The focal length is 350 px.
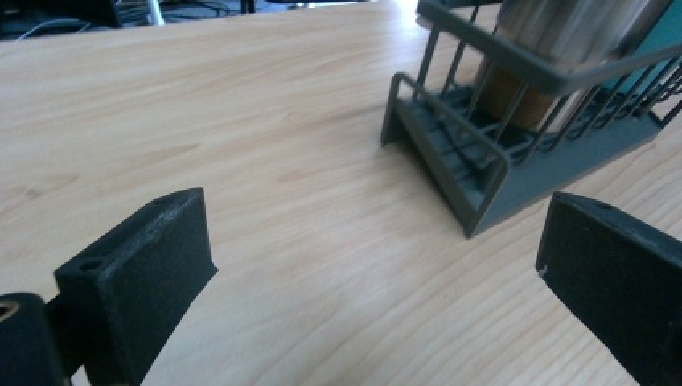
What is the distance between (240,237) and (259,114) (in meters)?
0.11

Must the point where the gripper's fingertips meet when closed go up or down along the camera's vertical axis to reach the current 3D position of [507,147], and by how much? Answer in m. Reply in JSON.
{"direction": "up", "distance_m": 0.034}

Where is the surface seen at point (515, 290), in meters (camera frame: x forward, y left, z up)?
(0.187, -0.094, -0.052)

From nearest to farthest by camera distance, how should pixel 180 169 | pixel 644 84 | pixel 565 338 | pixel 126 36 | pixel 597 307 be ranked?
pixel 597 307 → pixel 565 338 → pixel 180 169 → pixel 644 84 → pixel 126 36

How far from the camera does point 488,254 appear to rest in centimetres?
20.0

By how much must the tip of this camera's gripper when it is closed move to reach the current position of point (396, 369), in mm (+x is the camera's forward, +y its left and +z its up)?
(41, -15, -70)

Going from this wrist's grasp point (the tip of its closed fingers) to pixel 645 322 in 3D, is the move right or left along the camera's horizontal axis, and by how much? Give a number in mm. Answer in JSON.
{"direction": "right", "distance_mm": 48}

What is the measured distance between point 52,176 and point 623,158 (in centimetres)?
40.5

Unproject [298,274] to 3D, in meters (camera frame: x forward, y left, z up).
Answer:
(0.180, 0.022, -0.042)

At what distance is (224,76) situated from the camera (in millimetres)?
297

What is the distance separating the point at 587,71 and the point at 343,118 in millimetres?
166

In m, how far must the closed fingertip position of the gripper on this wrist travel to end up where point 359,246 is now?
0.09

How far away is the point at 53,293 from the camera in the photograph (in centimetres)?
16.1

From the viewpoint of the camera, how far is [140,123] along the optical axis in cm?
24.6

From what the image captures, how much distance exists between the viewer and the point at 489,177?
0.654 feet

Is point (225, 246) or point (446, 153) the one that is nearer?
point (225, 246)

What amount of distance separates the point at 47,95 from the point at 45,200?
110 mm

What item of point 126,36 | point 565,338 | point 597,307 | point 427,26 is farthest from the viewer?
point 427,26

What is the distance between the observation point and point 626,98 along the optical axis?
0.24 m

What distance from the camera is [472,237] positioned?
8.11 inches

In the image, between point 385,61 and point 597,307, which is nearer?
point 597,307

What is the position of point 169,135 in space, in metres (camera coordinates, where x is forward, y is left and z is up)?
(0.241, 0.119, 0.040)

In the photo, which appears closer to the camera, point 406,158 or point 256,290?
point 256,290

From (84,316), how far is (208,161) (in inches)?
7.14

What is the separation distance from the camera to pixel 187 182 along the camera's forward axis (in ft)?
0.70

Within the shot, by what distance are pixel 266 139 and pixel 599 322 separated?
8.48 inches

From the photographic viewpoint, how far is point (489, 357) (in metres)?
0.16
